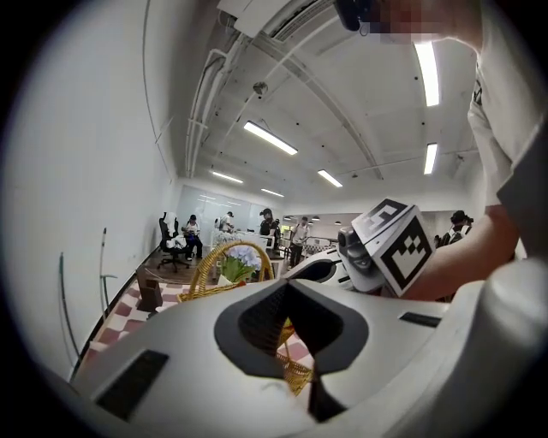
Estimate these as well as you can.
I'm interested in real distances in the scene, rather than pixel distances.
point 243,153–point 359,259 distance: 13 ft
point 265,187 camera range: 16 ft
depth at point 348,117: 6 ft
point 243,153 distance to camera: 11 ft
